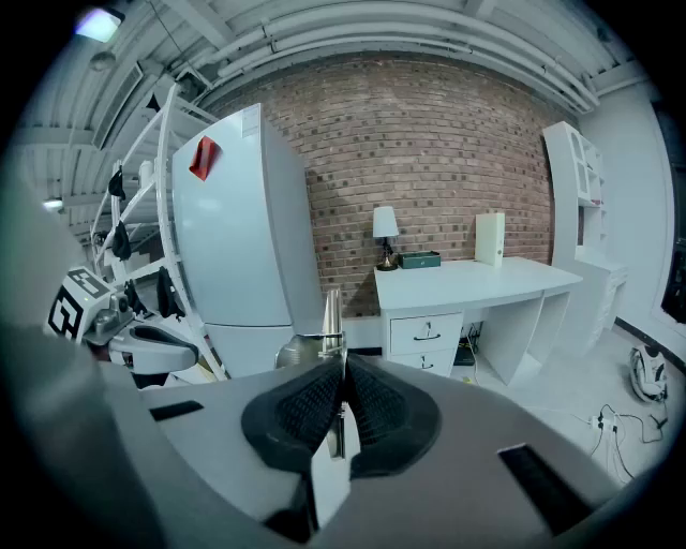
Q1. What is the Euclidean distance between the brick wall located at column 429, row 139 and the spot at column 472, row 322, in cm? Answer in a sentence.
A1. The real-world distance between the brick wall located at column 429, row 139 and the spot at column 472, row 322 is approximately 133.5 cm.

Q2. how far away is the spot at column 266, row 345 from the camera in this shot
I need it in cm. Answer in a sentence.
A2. From the lens, the spot at column 266, row 345 is about 61.3 cm away.

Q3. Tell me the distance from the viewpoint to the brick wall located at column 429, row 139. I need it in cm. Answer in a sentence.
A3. The estimated depth of the brick wall located at column 429, row 139 from the camera is 82.9 cm.

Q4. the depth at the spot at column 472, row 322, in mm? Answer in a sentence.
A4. The spot at column 472, row 322 has a depth from the camera of 1010 mm.

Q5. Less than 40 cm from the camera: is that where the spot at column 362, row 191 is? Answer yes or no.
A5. No

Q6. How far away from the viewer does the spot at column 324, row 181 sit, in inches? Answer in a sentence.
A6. Looking through the camera, the spot at column 324, row 181 is about 38.8 in away.

